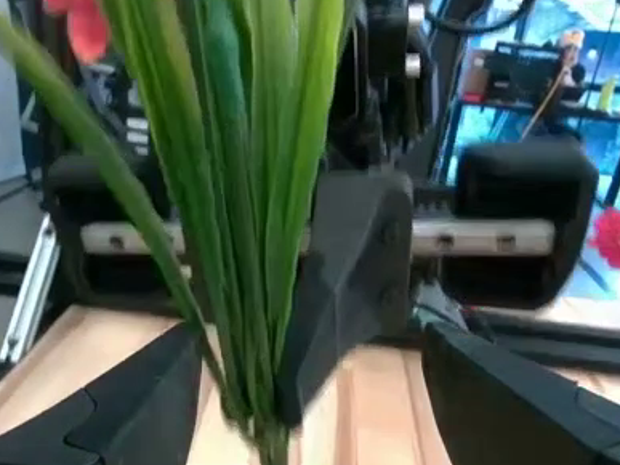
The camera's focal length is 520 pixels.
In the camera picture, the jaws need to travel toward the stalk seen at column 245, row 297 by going up.
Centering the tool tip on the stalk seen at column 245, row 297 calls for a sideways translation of 17 mm left.
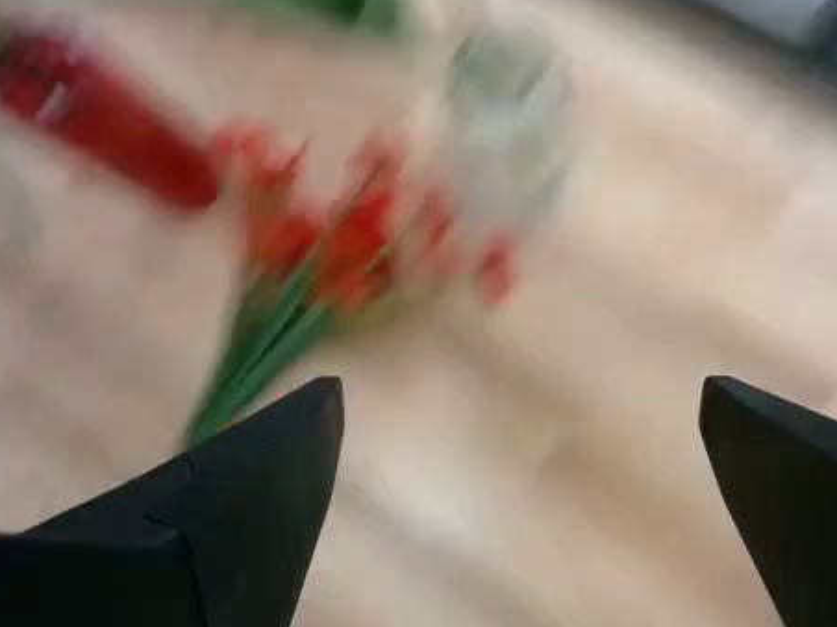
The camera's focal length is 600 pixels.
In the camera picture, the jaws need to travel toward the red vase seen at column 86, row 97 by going up.
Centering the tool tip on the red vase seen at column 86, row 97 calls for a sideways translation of 184 mm left.
